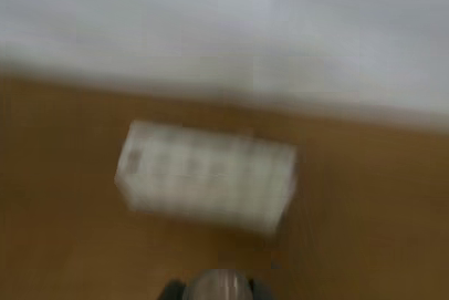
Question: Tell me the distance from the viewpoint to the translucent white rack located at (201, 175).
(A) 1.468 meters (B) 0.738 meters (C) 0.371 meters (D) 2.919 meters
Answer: (C) 0.371 meters

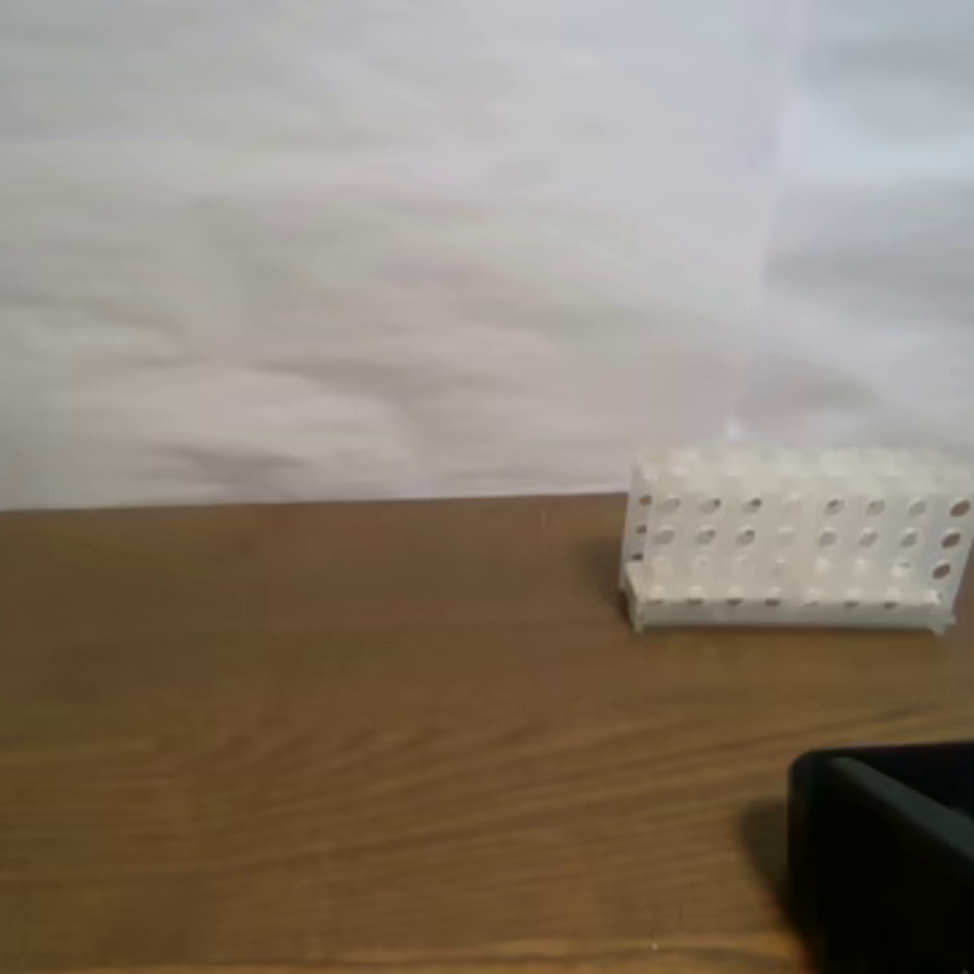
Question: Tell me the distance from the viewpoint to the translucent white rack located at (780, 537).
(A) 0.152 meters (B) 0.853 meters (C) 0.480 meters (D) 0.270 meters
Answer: (C) 0.480 meters

